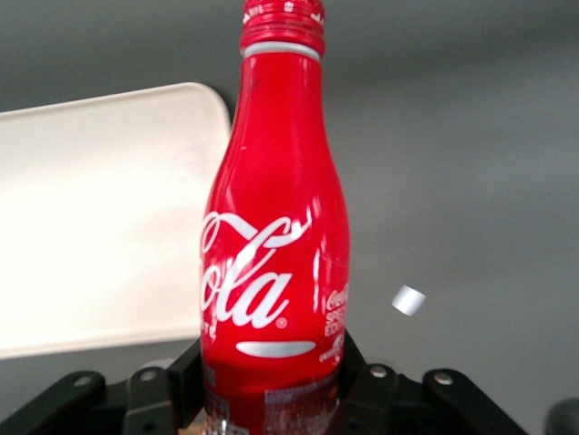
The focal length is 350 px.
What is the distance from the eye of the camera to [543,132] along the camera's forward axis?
0.342 meters

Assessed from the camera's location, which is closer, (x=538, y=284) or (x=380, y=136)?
(x=380, y=136)

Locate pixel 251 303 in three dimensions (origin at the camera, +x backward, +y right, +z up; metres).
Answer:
(-0.102, -0.011, -0.025)

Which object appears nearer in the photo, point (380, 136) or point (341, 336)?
point (341, 336)

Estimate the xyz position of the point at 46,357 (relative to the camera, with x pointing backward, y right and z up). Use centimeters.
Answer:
(-41.8, -29.0, -16.8)

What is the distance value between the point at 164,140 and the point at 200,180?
0.053 meters

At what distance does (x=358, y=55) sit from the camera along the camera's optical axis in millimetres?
335

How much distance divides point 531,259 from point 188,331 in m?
0.387

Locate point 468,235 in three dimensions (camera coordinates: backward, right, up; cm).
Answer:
(-36.8, 18.9, -1.9)

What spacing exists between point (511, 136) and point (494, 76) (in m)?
0.061

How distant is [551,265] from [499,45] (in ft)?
0.772

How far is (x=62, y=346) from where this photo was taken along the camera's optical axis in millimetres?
414

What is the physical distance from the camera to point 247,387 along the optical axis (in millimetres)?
107

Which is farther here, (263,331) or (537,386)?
(537,386)

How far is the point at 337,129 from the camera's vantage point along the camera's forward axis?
0.351 m

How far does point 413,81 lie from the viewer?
13.28 inches

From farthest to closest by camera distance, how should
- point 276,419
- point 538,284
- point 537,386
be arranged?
point 537,386 → point 538,284 → point 276,419

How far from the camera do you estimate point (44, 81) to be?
352mm

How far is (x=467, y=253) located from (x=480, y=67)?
187 millimetres

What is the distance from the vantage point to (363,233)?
14.69 inches

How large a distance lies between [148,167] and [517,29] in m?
0.383

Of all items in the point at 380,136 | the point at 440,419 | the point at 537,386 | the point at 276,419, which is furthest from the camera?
the point at 537,386

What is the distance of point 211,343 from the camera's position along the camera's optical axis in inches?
4.39
